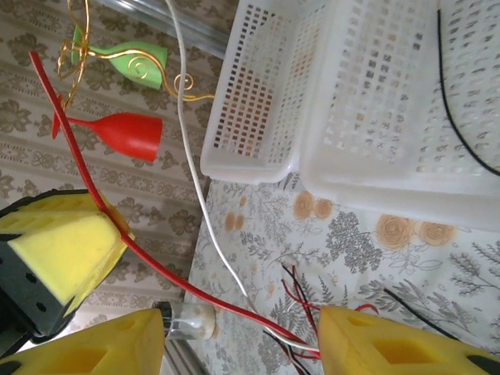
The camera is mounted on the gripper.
Input: Is the white basket seen at x=342, y=72 higher or lower than the gripper's aim point in the wrist camera, and by what distance (mm)?
Output: Up: 52mm.
Input: Given the gripper's current pointing direction, how far ahead of the fingertips is the white basket seen at x=342, y=72 (mm)?
Output: 248mm.
Input: Determine whether the white basket seen at x=342, y=72 is positioned to the right of the gripper in the frame. (Y/N)
Output: Y.
